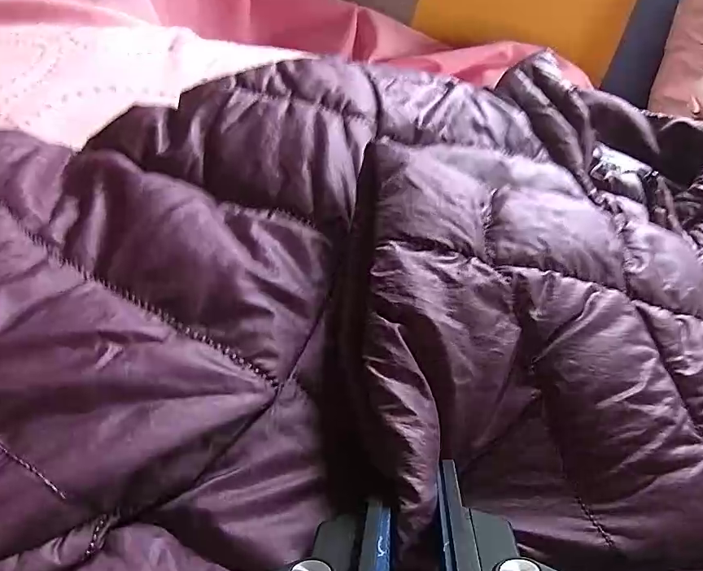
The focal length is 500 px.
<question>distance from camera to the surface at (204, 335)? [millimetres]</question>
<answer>The depth is 113 millimeters.</answer>
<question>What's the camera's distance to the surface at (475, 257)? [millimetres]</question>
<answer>That's 130 millimeters.</answer>
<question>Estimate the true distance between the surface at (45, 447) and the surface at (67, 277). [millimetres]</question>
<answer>Close to 47 millimeters.</answer>
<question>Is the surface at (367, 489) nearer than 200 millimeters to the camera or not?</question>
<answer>Yes</answer>
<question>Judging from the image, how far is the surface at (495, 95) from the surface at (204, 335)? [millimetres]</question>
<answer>Straight line: 201 millimeters.</answer>
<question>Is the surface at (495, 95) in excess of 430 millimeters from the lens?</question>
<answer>No</answer>
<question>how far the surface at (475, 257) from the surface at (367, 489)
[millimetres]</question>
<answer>Somewhere around 65 millimeters.</answer>
